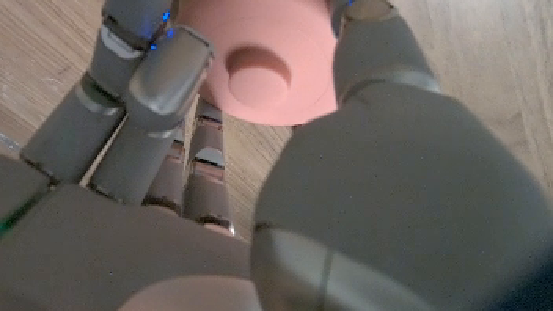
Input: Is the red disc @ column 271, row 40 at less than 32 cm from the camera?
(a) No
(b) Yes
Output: b
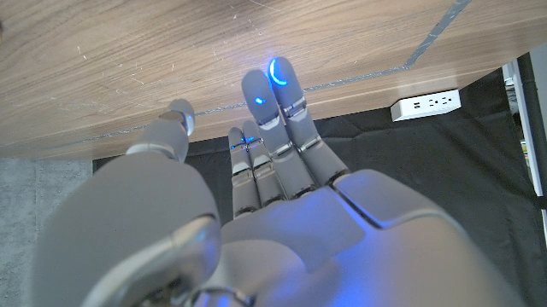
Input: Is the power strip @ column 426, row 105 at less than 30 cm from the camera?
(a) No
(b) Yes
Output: a
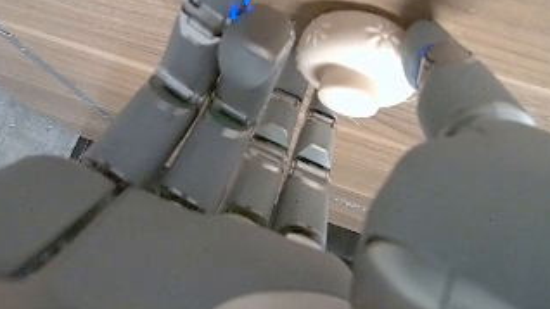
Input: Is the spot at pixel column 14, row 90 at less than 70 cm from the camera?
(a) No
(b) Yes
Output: b
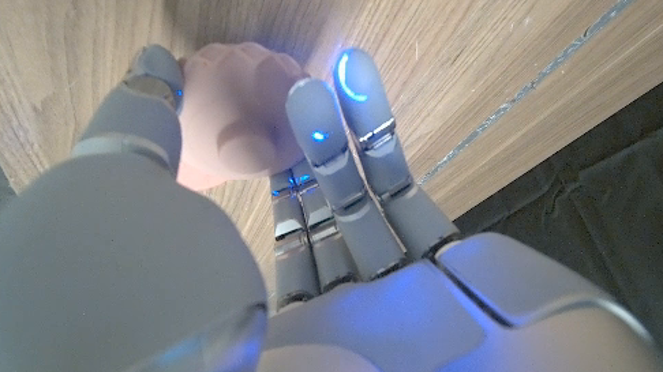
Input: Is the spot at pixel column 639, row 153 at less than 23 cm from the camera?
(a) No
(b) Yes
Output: a
